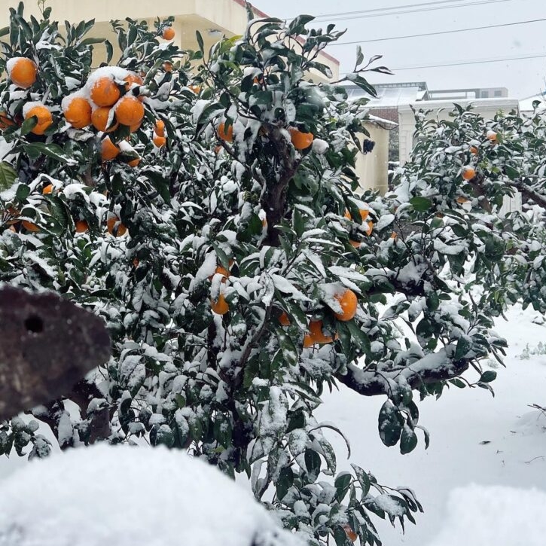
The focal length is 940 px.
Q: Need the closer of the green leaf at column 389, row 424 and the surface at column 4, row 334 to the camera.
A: The surface at column 4, row 334 sits closer.
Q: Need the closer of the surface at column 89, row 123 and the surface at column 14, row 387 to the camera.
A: The surface at column 14, row 387 sits closer.
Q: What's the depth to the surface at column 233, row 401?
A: Approximately 218 centimetres.
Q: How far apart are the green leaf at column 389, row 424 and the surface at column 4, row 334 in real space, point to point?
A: Roughly 147 centimetres in a straight line.
